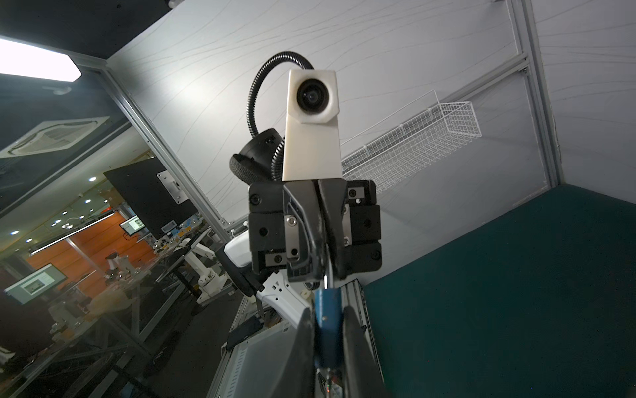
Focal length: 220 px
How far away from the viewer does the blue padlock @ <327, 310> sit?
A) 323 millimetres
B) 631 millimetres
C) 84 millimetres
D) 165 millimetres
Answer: C)
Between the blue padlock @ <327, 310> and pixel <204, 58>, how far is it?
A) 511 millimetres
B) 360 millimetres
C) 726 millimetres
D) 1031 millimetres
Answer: C)
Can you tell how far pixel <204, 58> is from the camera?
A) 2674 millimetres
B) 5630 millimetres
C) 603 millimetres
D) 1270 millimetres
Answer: C)
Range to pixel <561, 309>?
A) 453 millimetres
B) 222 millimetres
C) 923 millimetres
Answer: A)
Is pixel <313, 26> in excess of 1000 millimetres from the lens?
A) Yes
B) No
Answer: B)
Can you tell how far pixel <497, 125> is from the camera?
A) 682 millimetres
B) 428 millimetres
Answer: A)
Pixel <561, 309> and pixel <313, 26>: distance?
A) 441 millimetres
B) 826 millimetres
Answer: B)
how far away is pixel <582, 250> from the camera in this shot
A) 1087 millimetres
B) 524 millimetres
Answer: B)
